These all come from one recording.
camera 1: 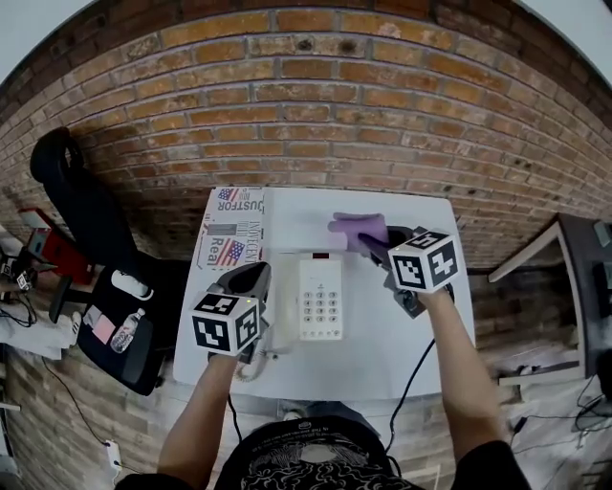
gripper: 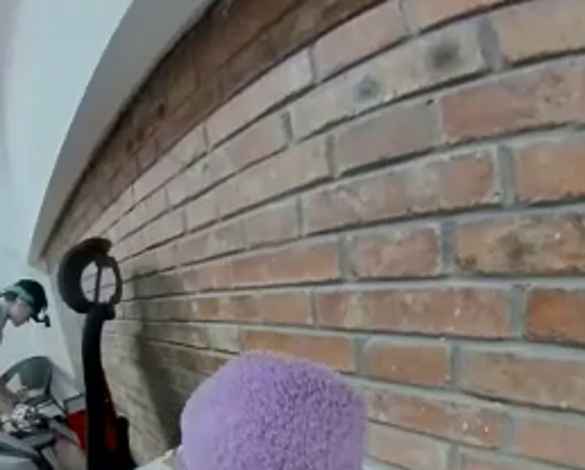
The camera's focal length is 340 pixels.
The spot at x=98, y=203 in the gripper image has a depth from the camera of 1.101 m.
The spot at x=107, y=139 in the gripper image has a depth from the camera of 0.965 m.
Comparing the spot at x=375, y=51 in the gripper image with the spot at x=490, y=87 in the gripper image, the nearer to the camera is the spot at x=490, y=87 in the gripper image.
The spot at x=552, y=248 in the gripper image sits 0.255 m from the camera.
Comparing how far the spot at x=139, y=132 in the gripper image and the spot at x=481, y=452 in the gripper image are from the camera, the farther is the spot at x=139, y=132 in the gripper image.
